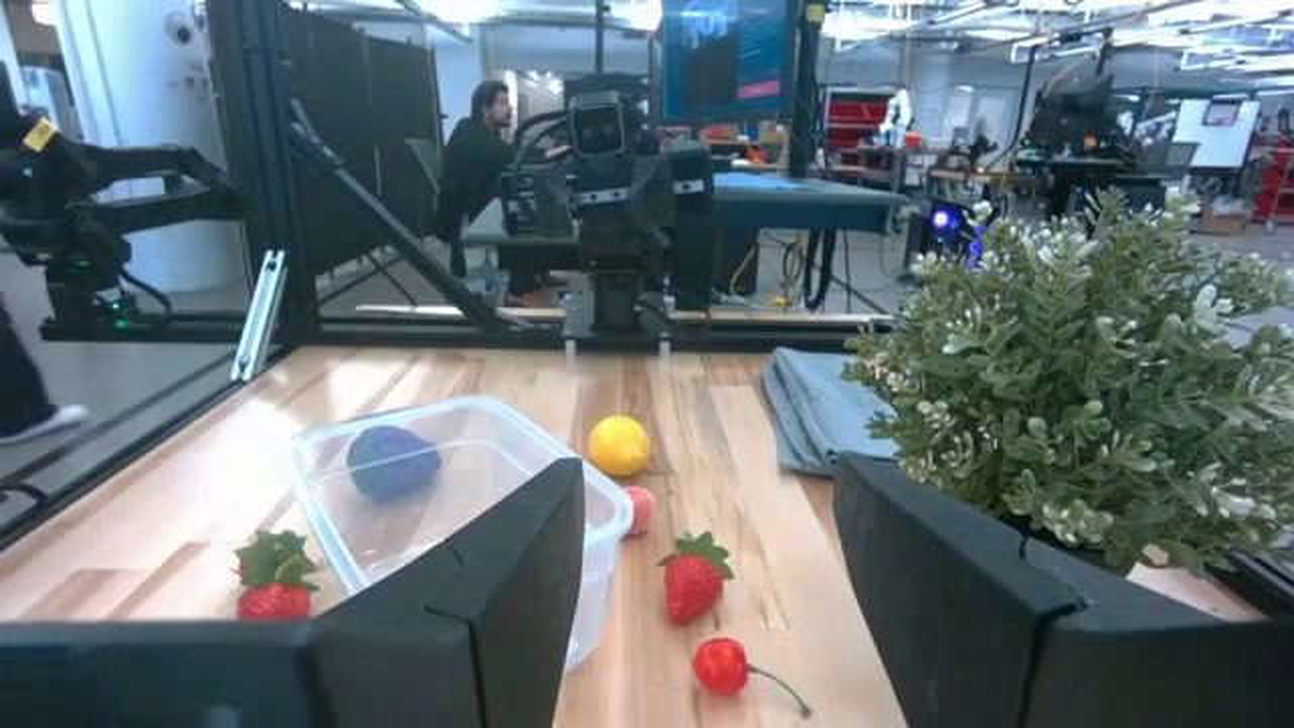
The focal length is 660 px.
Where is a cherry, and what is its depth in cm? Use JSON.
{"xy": [720, 666], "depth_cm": 29.3}
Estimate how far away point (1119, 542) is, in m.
0.239
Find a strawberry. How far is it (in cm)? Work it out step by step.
Position in the image: (698, 569)
Edge pixels: (692, 539), (702, 612)
Size in the image = sqrt((702 - 692)^2 + (612 - 539)^2) = 74 px
Actual size: about 3.7 cm
Depth = focal length * actual size / size in the image = 660 * 3.7 / 74 = 33.0 cm
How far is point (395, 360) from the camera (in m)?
0.704
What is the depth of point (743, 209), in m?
1.223
